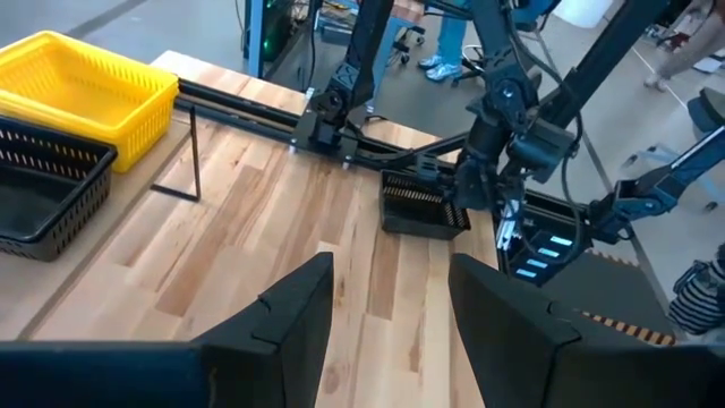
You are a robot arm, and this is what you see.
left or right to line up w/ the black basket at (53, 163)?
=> left
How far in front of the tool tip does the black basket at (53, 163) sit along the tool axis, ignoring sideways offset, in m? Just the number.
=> 0.251
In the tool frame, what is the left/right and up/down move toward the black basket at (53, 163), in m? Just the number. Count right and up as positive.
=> [-0.316, -0.026]
